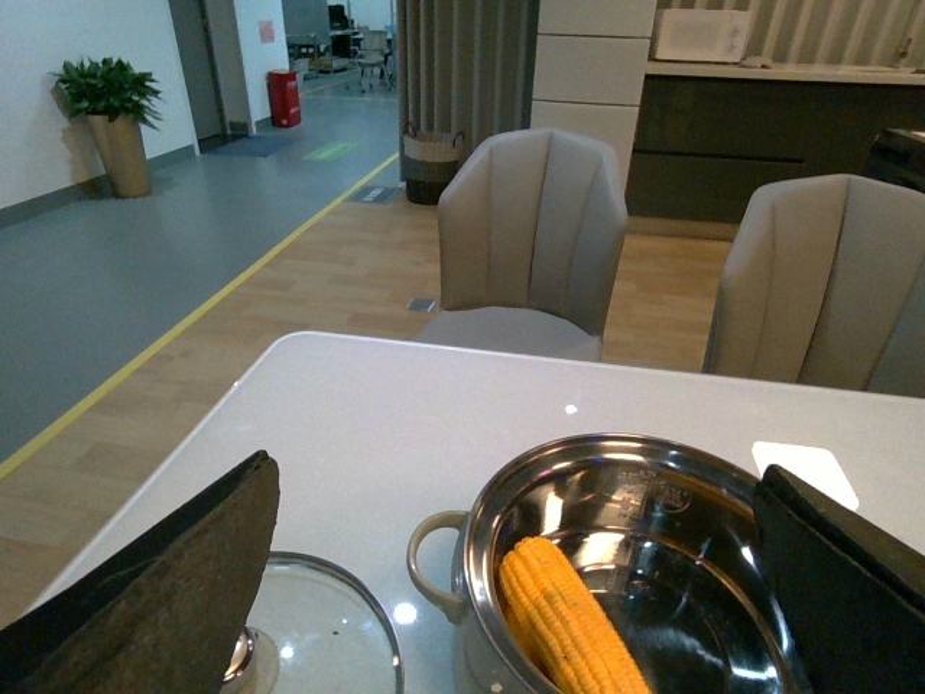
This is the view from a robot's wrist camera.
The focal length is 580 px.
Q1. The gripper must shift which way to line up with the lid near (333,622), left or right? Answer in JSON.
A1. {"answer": "left"}

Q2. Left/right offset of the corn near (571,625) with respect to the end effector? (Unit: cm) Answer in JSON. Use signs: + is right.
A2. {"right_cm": 5.7}

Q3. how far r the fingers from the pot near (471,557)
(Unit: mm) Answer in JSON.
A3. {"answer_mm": 277}

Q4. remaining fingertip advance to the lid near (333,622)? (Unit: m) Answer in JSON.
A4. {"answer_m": 0.211}

